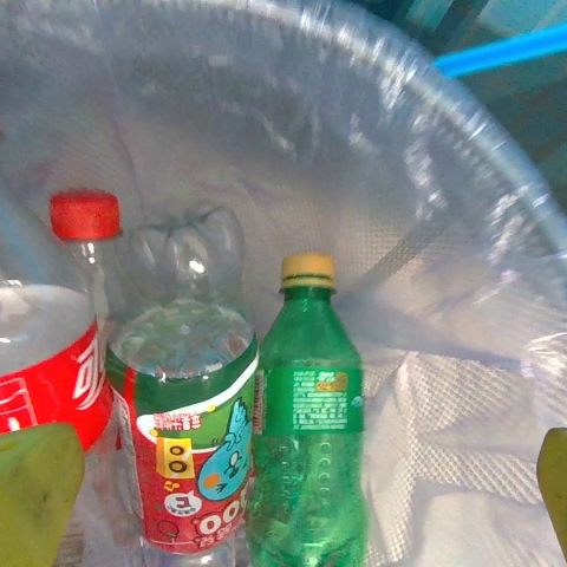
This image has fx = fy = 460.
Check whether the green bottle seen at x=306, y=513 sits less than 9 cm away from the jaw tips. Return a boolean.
false
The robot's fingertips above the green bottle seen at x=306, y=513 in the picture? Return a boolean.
True.
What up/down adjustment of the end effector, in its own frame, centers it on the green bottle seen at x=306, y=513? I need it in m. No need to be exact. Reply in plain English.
The TCP, moving up or down in gripper coordinates to center on the green bottle seen at x=306, y=513, needs to go 0.11 m down.
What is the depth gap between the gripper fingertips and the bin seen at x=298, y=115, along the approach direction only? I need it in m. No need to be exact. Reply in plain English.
Measured along the approach axis, the fingertips are short of the bin seen at x=298, y=115 by 0.14 m.
